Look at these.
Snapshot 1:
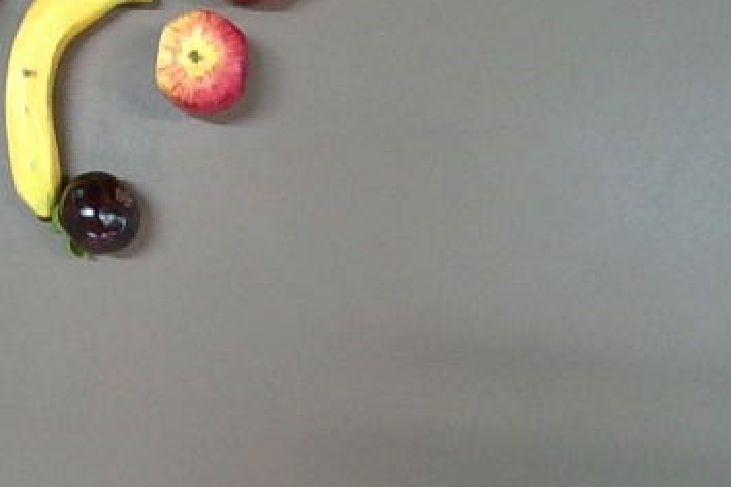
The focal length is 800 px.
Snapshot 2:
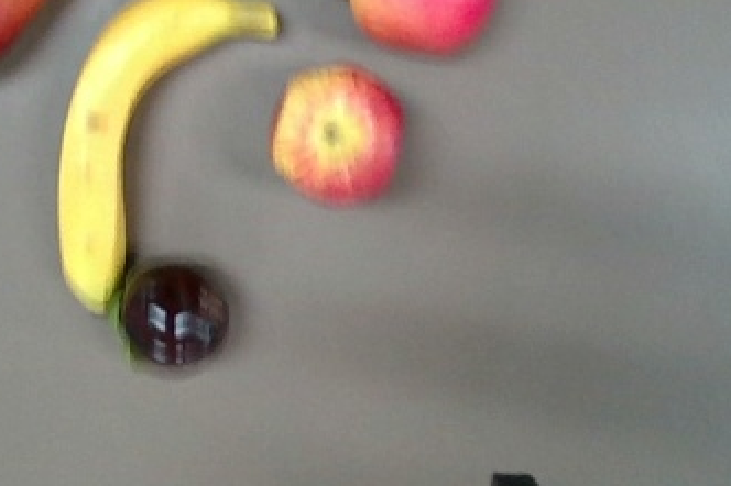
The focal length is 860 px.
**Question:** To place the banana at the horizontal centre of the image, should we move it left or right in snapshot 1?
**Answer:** right

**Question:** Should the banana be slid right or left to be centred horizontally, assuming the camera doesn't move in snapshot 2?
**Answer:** right

